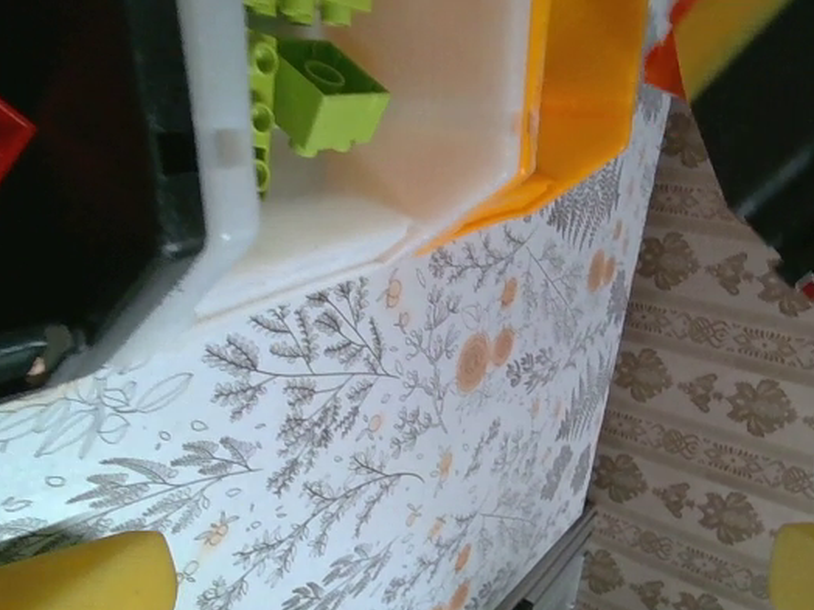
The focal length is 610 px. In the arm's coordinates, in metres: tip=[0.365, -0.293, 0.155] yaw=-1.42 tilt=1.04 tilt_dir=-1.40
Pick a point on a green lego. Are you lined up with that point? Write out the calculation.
Green lego: pixel (328, 103)
Spot straight below the gripper: (92, 390)
Error right in the picture: about 0.081 m
Error up in the picture: about 0.059 m
Picture right, in the arm's axes = (cos(yaw), sin(yaw)) = (cos(-1.42), sin(-1.42)) = (0.150, -0.989)
Picture up, in the arm's axes = (-sin(yaw), cos(yaw)) = (0.989, 0.150)
Move = error right * picture right + error up * picture up = 0.081 * (0.150, -0.989) + 0.059 * (0.989, 0.150) = (0.071, -0.071) m
Target = tip + move = (0.365, -0.293) + (0.071, -0.071) = (0.436, -0.364) m
Length of the move = sqrt(0.071^2 + (-0.071)^2) = 0.100 m
Lined up (within 0.02 m)? 0.100 >= 0.02, so no
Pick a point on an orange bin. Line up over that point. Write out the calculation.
Orange bin: pixel (591, 2)
Spot straight below the gripper: (92, 390)
Error right in the picture: about 0.237 m
Error up in the picture: about 0.091 m
Picture right, in the arm's axes = (cos(yaw), sin(yaw)) = (cos(-1.42), sin(-1.42)) = (0.150, -0.989)
Picture up, in the arm's axes = (-sin(yaw), cos(yaw)) = (0.989, 0.150)
Move = error right * picture right + error up * picture up = 0.237 * (0.150, -0.989) + 0.091 * (0.989, 0.150) = (0.126, -0.221) m
Target = tip + move = (0.365, -0.293) + (0.126, -0.221) = (0.491, -0.514) m
Length of the move = sqrt(0.126^2 + (-0.221)^2) = 0.254 m
Lined up to begin with (within 0.02 m)? 0.254 >= 0.02, so no
